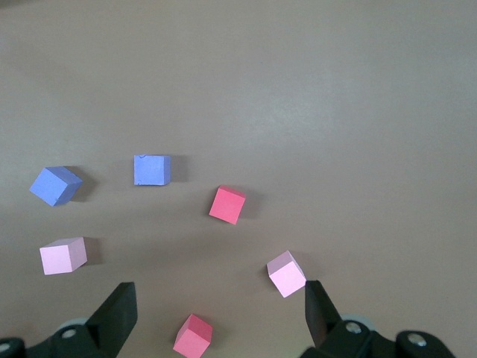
Which piece, left or right, would the pink cube at (285, 272) land in if the picture were sliced top to bottom at a point between the pink cube at (285, 272) and the pink block at (62, 256)? right
Suppose something hits the pink cube at (285, 272) on the side opposite the pink block at (62, 256). Does the pink cube at (285, 272) move left or right in the image? left
If you rotated this photo by 180 degrees, would the pink cube at (285, 272) be the lower of the two, compared with the bluish-purple block at (57, 184)? no
Is less or more of the bluish-purple block at (57, 184) found on the photo's left half than on its right half? more
